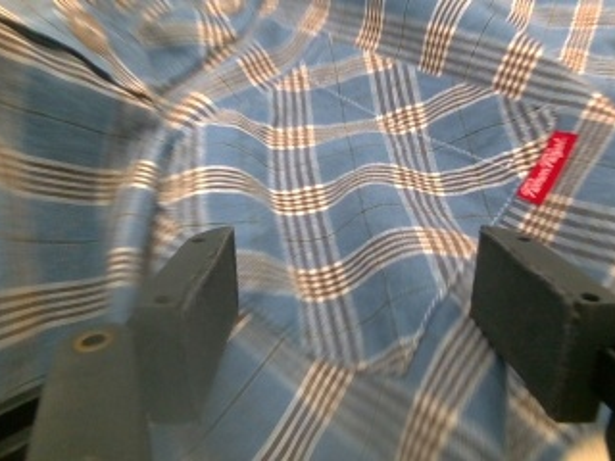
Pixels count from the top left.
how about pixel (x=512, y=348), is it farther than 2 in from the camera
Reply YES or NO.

YES.

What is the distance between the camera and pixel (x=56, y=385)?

5.3 cm, roughly.

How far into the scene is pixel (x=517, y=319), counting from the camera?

The depth is 7.9 cm.

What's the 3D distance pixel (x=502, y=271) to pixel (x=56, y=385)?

Roughly 7.8 cm.

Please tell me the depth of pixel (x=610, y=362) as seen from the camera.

About 6.3 cm.

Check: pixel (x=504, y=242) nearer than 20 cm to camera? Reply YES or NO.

YES.

